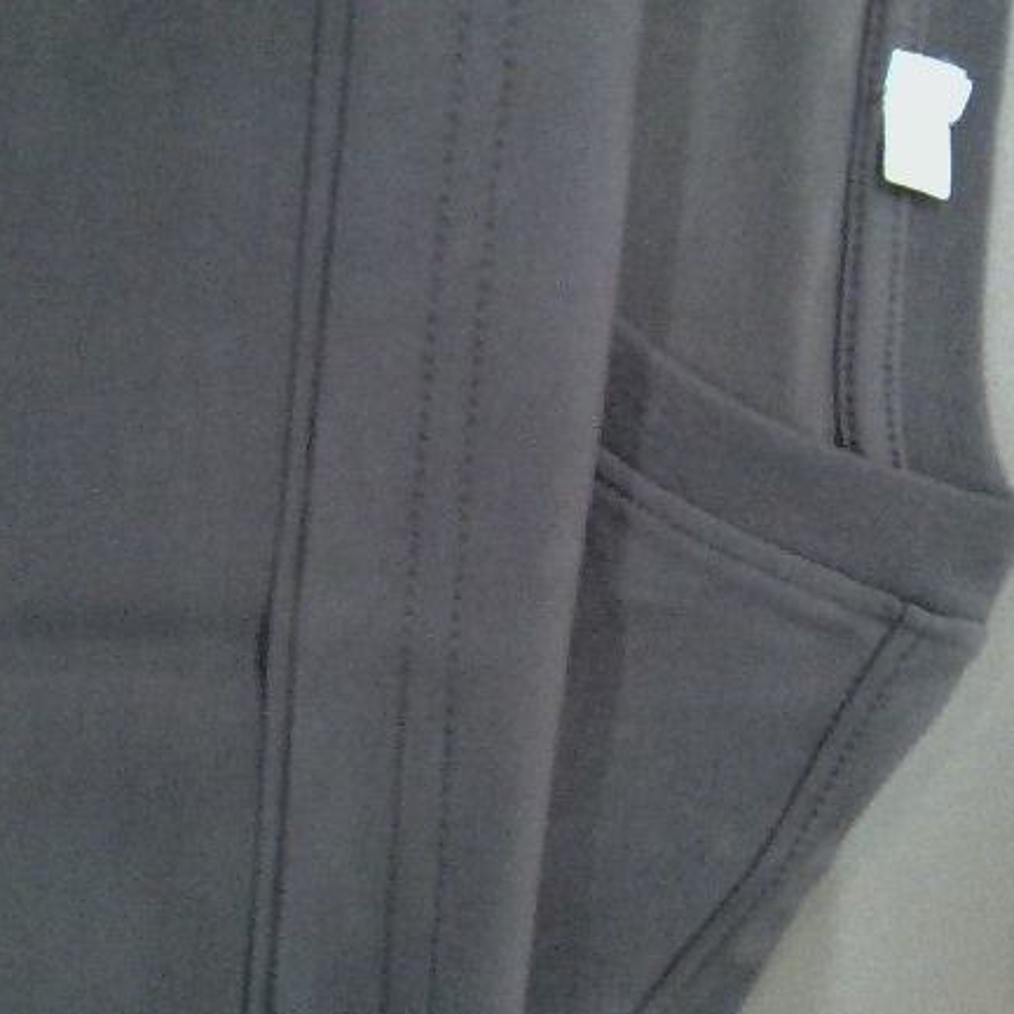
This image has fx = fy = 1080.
Q1. Range to the small white label?
A1. Approx. 15.3 cm.

